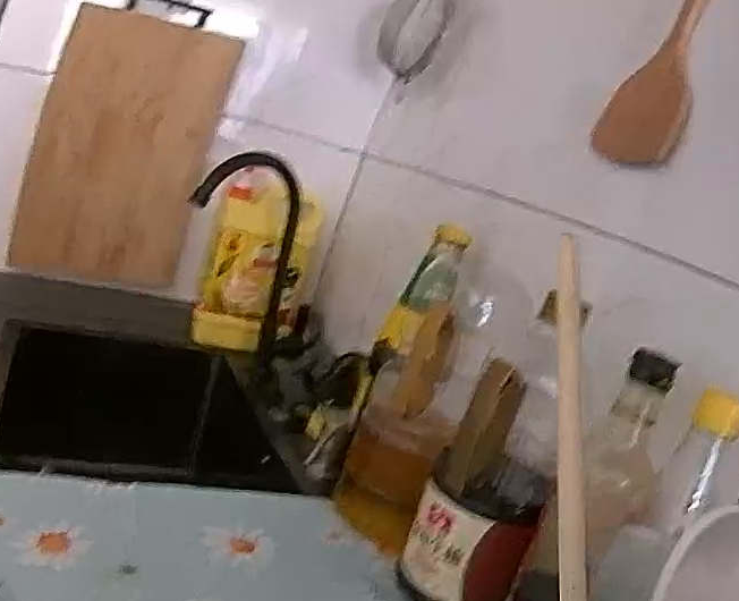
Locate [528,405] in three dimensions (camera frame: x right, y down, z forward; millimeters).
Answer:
(114, 75, 486)

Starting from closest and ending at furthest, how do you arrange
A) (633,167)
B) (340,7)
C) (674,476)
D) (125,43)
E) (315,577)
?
(674,476)
(315,577)
(633,167)
(125,43)
(340,7)

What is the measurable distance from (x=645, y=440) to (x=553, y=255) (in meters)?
0.236

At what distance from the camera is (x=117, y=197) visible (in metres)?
0.940

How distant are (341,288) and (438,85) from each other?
31.7 centimetres

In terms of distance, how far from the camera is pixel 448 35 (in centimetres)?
93.5

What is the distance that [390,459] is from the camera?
0.583 meters

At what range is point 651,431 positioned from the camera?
430 mm

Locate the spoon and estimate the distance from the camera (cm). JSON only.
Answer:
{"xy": [704, 582], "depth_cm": 14.2}

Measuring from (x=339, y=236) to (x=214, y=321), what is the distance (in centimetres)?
22.9

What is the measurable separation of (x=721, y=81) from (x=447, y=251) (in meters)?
0.308

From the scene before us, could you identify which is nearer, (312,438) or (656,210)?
(656,210)

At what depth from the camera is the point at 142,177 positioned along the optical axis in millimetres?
946

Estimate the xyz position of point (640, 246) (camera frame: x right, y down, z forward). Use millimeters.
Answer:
(212, -48, 529)

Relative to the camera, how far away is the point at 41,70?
2.834 ft

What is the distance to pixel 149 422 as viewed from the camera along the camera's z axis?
966mm

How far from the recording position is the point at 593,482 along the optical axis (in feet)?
1.422

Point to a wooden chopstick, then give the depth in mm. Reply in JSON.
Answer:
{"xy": [568, 446], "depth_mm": 137}

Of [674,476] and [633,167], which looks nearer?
[674,476]

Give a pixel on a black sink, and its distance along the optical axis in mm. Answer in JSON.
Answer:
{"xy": [122, 406], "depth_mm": 946}
